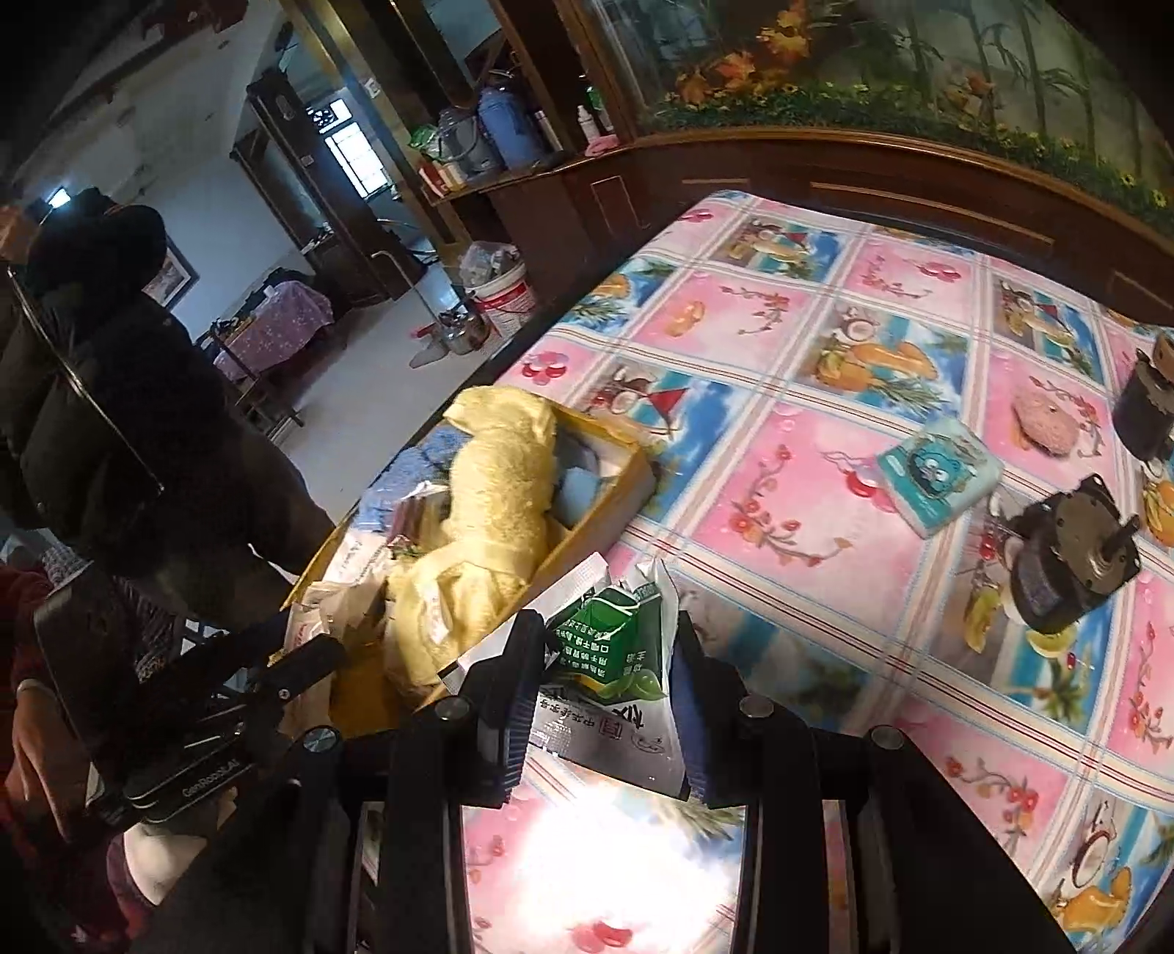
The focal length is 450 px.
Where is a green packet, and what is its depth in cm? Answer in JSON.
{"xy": [609, 634], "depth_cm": 10.8}
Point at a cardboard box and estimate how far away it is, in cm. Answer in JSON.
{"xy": [360, 700], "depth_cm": 22.6}
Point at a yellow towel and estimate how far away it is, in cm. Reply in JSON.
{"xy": [454, 594], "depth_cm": 23.1}
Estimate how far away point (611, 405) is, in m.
0.35
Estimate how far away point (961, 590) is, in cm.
18.1
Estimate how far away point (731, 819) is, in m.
0.17
